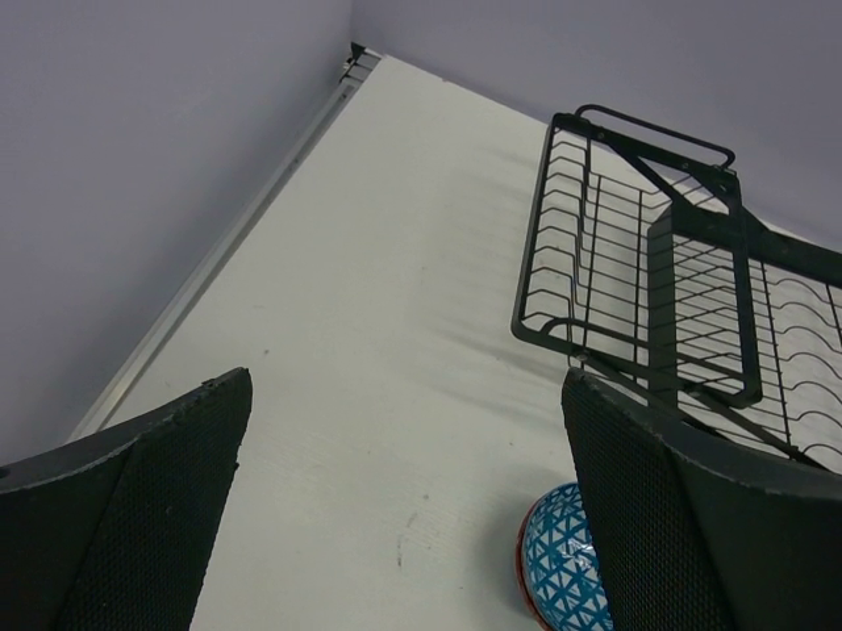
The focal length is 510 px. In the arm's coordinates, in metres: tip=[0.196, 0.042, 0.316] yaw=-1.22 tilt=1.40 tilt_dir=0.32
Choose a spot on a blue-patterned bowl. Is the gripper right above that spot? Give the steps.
Blue-patterned bowl: at (557, 565)
Going straight down, the gripper lands at: (341, 549)
Offset right in the picture ≈ 0.156 m
Offset up in the picture ≈ -0.016 m
Picture right, in the arm's axes = (cos(yaw), sin(yaw)) = (cos(-1.22), sin(-1.22)) = (0.344, -0.939)
Picture up, in the arm's axes = (-sin(yaw), cos(yaw)) = (0.939, 0.344)
Move = offset right × picture right + offset up × picture up = 0.156 × (0.344, -0.939) + (-0.016) × (0.939, 0.344) = (0.039, -0.152) m
Target = tip + move = (0.196, 0.042) + (0.039, -0.152) = (0.235, -0.110) m
Distance to move = √(0.039² + (-0.152)²) = 0.157 m
Lined up (within 0.02 m)? 0.157 ≥ 0.02, so no
